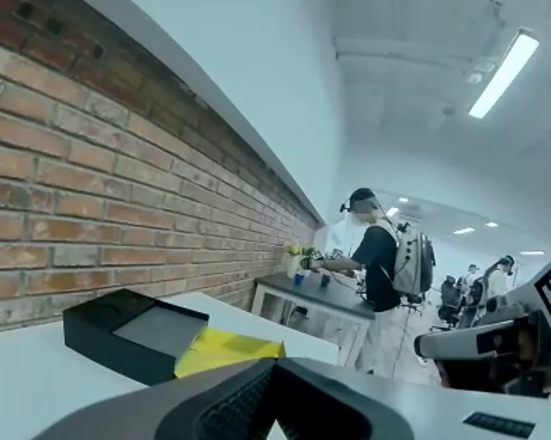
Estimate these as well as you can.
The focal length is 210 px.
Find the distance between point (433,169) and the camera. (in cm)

Roughly 271.5 centimeters from the viewpoint.

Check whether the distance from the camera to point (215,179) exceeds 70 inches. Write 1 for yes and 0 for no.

0

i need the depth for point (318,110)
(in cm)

Roughly 153.5 centimeters.

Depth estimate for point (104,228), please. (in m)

About 0.443 meters.

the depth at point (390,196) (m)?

I'd say 3.085 meters.

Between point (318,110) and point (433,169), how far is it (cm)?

approx 228.9 centimeters

